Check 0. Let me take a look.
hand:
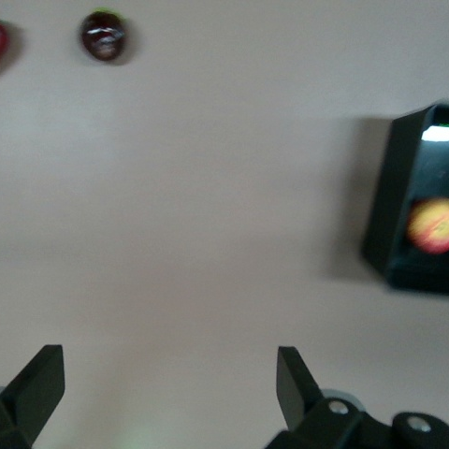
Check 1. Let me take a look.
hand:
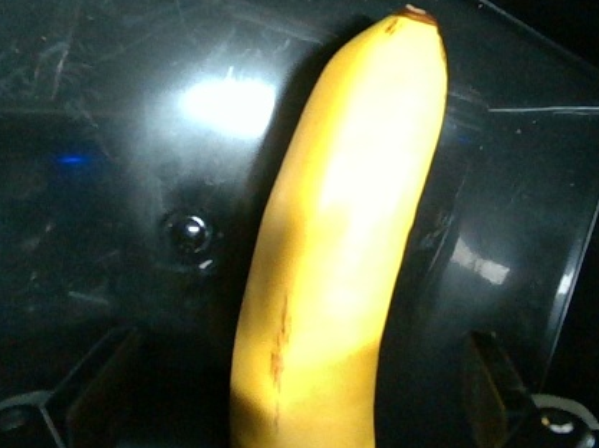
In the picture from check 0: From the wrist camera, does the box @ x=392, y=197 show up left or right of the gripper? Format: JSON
{"result": "right"}
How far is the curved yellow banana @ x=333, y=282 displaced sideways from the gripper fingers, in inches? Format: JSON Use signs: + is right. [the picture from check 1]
{"right_in": 0.4}
